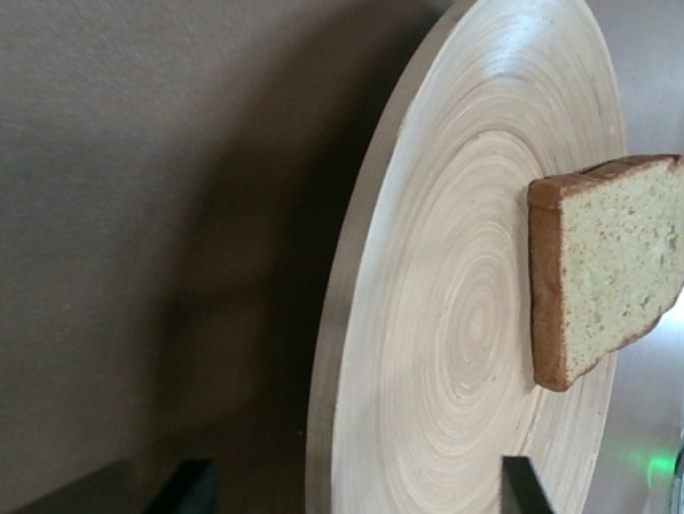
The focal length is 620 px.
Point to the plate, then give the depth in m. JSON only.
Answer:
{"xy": [472, 336], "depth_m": 0.283}

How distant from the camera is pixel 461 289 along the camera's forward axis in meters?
0.268

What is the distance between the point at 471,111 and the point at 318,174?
70 mm

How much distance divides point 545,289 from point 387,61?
159 millimetres

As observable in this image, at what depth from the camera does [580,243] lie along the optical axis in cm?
31.5

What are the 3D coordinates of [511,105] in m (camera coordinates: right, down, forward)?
(0.073, -0.066, 0.262)

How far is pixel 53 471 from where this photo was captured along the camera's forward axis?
142 millimetres

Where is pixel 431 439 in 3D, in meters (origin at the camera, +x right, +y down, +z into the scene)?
(0.038, 0.076, 0.260)

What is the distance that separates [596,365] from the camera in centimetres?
34.8

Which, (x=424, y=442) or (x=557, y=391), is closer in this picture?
(x=424, y=442)

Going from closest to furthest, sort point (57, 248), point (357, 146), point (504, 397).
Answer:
point (57, 248) < point (357, 146) < point (504, 397)

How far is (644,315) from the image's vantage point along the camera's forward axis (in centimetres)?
36.8

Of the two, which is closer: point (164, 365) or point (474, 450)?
point (164, 365)

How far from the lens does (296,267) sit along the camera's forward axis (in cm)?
19.9

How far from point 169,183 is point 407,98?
0.210 feet

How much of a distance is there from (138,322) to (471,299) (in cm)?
16.2

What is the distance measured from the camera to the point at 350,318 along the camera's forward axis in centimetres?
14.7

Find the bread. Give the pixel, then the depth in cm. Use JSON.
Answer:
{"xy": [609, 265], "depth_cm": 33.5}

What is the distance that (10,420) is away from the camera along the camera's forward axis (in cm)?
13.3
